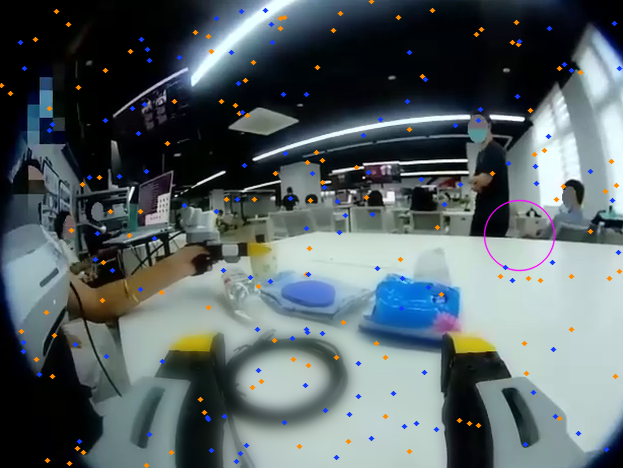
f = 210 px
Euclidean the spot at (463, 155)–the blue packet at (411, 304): 5.873 m
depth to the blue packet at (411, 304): 0.233 m
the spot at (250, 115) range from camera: 3.501 m
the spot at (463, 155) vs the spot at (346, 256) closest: the spot at (346, 256)
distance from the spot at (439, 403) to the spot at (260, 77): 3.791 m
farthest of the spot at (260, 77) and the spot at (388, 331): the spot at (260, 77)
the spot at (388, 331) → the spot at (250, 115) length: 4.226 m
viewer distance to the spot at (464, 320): 0.236 m
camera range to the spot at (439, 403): 0.118 m
